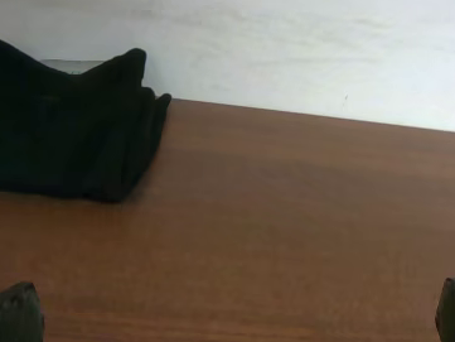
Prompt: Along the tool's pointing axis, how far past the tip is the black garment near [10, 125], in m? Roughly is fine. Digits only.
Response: 0.35

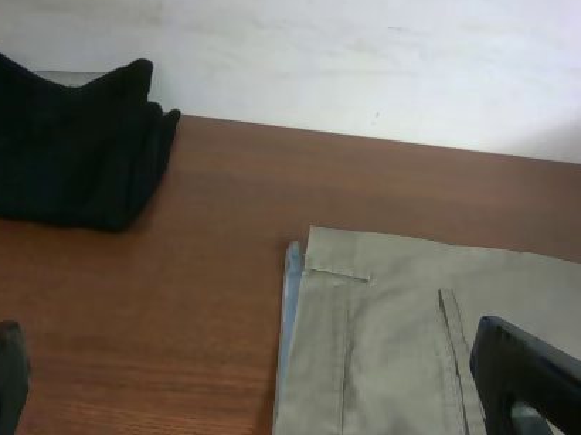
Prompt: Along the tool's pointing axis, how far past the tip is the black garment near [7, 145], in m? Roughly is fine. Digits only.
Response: 0.35

